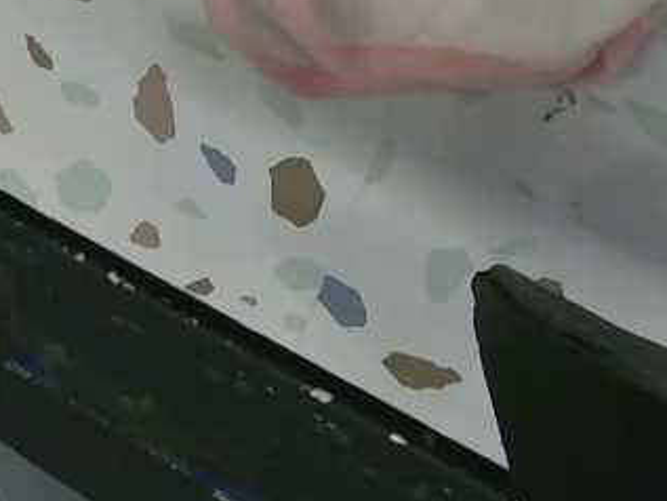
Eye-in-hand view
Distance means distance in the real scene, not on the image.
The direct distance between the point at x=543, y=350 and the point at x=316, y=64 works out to 3in.
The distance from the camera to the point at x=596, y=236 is 7in.
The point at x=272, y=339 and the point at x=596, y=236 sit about 4in from each other.
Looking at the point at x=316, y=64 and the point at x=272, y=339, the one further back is the point at x=272, y=339.
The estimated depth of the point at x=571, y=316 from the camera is 5in.
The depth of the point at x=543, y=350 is 5in.
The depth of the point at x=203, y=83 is 7in.
